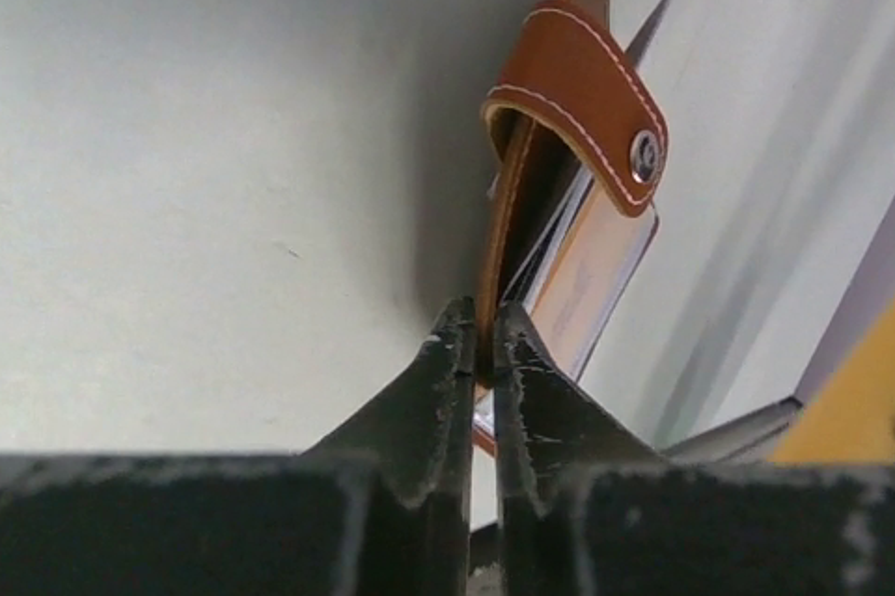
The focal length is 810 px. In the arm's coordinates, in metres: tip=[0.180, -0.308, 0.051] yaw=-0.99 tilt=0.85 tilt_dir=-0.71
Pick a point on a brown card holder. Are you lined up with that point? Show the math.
Brown card holder: at (569, 110)
Where the gripper would land, going straight down: (334, 227)
Error right in the image ≈ 0.036 m
Error up in the image ≈ 0.026 m
Image right, in the arm's axes = (cos(yaw), sin(yaw)) = (cos(-0.99), sin(-0.99)) = (0.549, -0.836)
Image up, in the arm's axes = (-sin(yaw), cos(yaw)) = (0.836, 0.549)
Move = error right × image right + error up × image up = 0.036 × (0.549, -0.836) + 0.026 × (0.836, 0.549) = (0.041, -0.016) m
Goal = tip + move = (0.180, -0.308) + (0.041, -0.016) = (0.221, -0.324) m
Length of the move = √(0.041² + (-0.016)²) = 0.044 m
Lined up (within 0.02 m)? 0.044 ≥ 0.02, so no
